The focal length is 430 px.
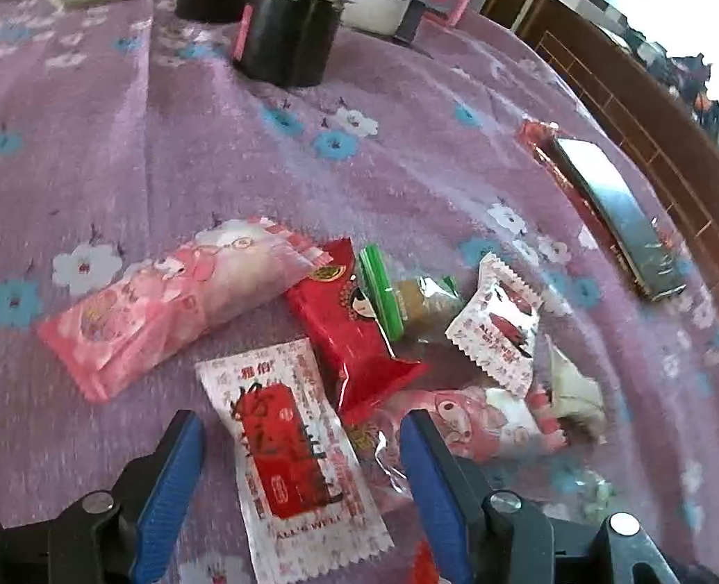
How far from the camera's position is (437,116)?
26.6 cm

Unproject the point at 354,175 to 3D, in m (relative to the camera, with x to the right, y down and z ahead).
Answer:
(-0.002, -0.058, 0.207)

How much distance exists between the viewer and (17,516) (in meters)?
0.080

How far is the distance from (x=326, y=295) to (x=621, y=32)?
52.73 inches

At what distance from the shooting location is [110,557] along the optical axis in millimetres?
56

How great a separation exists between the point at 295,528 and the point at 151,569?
4.9 cm

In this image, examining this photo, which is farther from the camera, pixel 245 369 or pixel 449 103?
pixel 449 103

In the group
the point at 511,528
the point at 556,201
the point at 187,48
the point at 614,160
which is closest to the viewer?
the point at 511,528

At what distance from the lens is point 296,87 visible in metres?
0.234

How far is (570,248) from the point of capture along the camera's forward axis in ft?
0.822

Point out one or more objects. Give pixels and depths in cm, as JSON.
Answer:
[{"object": "white packet", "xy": [295, 464], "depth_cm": 11.1}]

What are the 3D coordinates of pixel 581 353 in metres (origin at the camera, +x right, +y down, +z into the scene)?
(0.116, 0.030, 0.199)

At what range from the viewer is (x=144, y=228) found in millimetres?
148

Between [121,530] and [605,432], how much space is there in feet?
0.670

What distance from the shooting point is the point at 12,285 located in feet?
0.375

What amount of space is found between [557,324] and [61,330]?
0.216 metres

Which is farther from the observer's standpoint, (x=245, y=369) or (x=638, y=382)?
(x=638, y=382)

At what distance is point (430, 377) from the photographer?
148 millimetres
